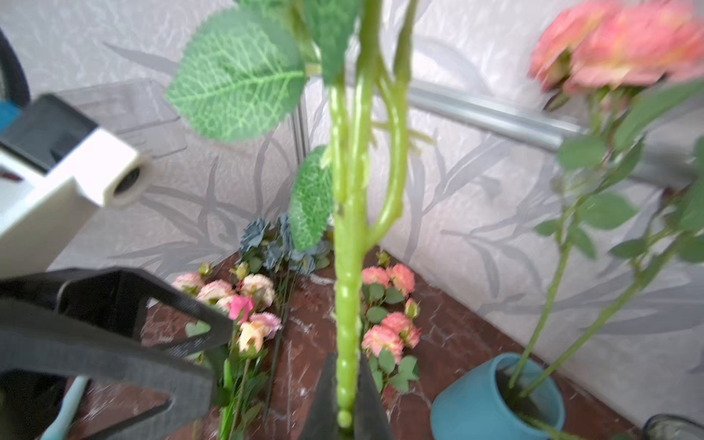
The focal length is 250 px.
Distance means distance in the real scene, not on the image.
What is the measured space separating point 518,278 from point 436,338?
197 mm

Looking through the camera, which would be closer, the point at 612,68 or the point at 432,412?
the point at 612,68

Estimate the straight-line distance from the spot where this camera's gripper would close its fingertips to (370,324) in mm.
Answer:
449

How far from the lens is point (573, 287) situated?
42.1 centimetres

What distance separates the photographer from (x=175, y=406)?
0.327 feet

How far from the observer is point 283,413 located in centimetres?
42.5

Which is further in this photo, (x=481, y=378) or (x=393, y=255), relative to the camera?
(x=393, y=255)

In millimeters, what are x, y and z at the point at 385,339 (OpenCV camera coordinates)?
(76, 201, 452)

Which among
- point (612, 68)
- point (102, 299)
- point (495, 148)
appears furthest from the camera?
point (495, 148)

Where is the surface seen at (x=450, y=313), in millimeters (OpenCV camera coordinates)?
(242, 193, 557)

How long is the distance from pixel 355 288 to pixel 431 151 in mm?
477

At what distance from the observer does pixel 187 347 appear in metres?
0.17

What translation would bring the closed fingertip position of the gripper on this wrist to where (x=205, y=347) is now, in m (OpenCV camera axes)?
(-0.100, 0.034, 0.084)

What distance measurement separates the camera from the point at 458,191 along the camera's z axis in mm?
483

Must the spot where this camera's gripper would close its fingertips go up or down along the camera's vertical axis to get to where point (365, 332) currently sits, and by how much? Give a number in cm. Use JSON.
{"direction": "down", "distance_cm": 15.5}

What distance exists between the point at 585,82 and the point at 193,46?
284 millimetres

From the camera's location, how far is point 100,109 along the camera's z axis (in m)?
0.41

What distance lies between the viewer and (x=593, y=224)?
20.9 centimetres

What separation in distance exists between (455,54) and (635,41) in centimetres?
23.8

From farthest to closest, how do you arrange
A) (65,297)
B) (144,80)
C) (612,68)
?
1. (144,80)
2. (612,68)
3. (65,297)

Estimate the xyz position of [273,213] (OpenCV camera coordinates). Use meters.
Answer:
(-0.229, -0.025, 0.806)

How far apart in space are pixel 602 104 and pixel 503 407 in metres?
0.28

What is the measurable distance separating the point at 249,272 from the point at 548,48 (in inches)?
24.00

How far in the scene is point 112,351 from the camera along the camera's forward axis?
0.09 meters

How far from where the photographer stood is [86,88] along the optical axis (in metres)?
0.40

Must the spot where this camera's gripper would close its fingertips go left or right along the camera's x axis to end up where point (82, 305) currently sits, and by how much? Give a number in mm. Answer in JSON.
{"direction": "left", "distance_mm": 141}

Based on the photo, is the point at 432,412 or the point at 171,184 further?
the point at 171,184
